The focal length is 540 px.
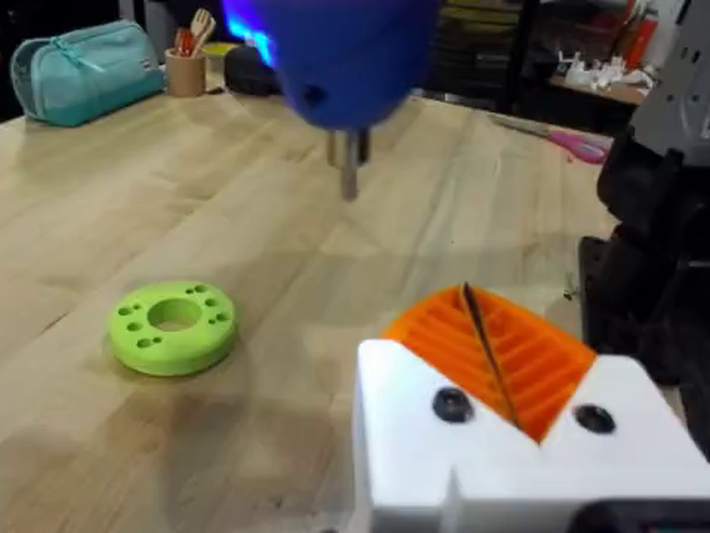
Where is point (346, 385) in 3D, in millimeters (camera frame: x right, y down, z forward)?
(-6, 84, 378)

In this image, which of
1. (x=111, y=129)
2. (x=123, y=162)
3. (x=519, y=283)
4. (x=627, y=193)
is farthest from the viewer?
(x=111, y=129)

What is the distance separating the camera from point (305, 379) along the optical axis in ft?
1.236

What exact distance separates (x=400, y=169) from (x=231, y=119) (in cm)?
25.9

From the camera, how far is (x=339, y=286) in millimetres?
471

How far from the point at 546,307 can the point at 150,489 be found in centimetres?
35.3

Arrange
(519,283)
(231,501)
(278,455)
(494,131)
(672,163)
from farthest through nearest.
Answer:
(494,131)
(519,283)
(672,163)
(278,455)
(231,501)

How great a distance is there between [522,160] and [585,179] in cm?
8.5

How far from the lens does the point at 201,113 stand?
0.770 metres

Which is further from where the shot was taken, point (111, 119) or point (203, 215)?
point (111, 119)

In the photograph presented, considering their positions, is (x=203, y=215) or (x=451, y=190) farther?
(x=451, y=190)

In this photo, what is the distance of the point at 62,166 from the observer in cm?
58.7

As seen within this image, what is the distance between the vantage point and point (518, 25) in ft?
4.892

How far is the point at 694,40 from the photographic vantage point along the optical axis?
14.61 inches

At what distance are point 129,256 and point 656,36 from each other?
71.87 inches

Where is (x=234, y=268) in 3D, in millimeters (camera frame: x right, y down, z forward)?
(-107, 2, 473)

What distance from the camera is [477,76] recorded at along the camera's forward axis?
1666mm

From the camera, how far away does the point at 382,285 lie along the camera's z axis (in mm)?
482

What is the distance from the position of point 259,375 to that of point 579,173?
0.559 meters

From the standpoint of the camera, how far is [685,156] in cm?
38.8

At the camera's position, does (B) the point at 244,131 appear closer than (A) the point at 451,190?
No

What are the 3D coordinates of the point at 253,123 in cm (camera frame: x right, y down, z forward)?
(-14.3, -20.1, 75.6)

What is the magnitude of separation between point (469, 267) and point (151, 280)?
0.954 ft
